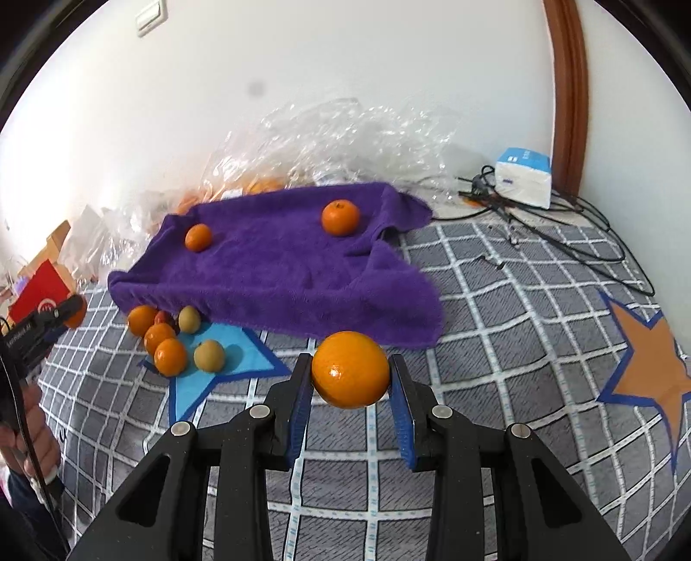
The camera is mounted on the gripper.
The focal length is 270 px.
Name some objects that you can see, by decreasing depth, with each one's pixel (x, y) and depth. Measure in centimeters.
1. clear plastic bag: [337, 141]; 37.4 cm
2. black cable: [484, 192]; 31.3 cm
3. blue and white box: [523, 175]; 28.9 cm
4. purple towel: [267, 261]; 27.8 cm
5. green round fruit: [189, 318]; 21.4 cm
6. green round fruit: [209, 356]; 17.8 cm

